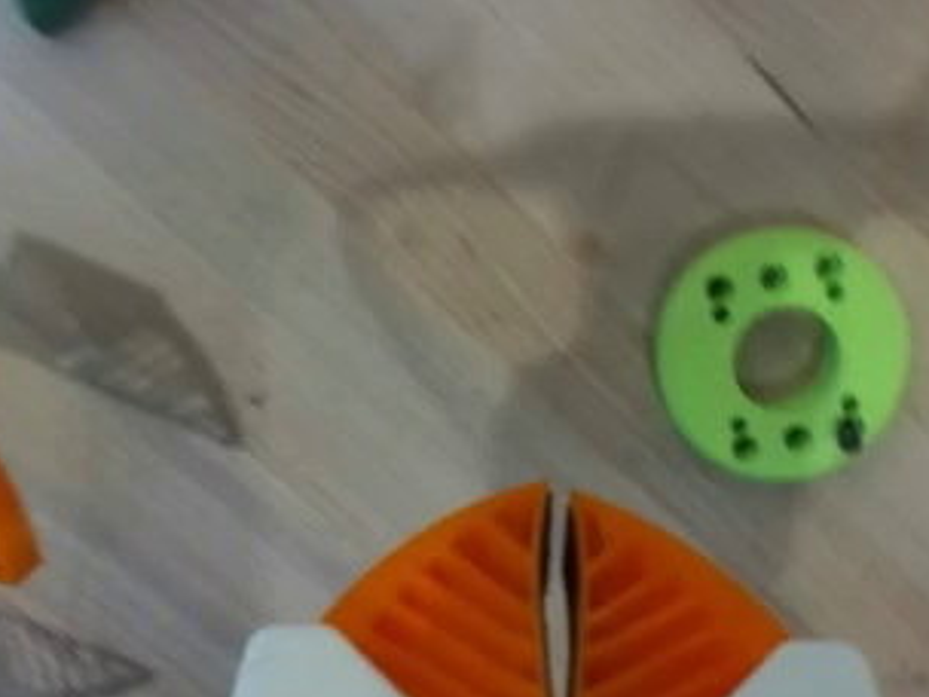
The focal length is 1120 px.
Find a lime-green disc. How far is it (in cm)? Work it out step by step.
Pixel: (780, 438)
Opposite edges: (782, 227), (782, 481)
Size in the image = 481 − 227 = 254 px
Physical size ≈ 9.0 cm
Distance from the camera = focal length × physical size / size in the image = 1120 × 9.0 / 254 = 39.7 cm
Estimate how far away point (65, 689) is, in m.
0.454
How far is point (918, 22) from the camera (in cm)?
38.5
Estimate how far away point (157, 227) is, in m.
0.406
